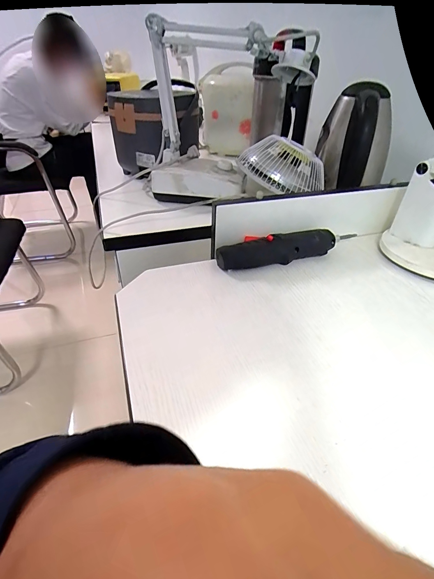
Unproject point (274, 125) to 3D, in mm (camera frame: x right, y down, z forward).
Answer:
(149, -423, 827)

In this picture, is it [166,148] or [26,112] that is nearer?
[166,148]

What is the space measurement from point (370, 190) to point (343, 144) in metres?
0.171

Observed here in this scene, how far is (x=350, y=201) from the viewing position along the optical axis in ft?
1.783

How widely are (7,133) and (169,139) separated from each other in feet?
5.052

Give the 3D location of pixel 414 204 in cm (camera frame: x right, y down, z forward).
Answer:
(31.6, -13.7, 51.4)

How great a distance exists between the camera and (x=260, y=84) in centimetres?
77.1

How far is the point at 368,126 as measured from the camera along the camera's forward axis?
23.13 inches

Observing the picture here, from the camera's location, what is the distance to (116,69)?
2283 millimetres

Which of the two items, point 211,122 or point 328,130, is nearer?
point 328,130

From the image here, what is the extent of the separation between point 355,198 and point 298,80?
0.239 meters

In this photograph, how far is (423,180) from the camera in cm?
49.0

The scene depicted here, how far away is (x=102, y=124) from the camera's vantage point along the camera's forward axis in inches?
58.35

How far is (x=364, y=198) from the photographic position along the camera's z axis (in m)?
0.547

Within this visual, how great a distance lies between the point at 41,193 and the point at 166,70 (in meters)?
1.669

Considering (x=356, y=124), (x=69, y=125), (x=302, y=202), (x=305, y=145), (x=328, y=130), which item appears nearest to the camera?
(x=302, y=202)

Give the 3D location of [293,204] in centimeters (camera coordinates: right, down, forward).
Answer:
(12.2, -13.5, 51.2)

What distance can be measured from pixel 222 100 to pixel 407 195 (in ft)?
2.040

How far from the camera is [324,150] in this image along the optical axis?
70.3 cm

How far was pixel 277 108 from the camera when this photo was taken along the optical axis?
2.576ft

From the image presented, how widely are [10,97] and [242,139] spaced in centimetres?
152.0

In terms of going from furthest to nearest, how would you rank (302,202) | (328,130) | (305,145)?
(305,145), (328,130), (302,202)
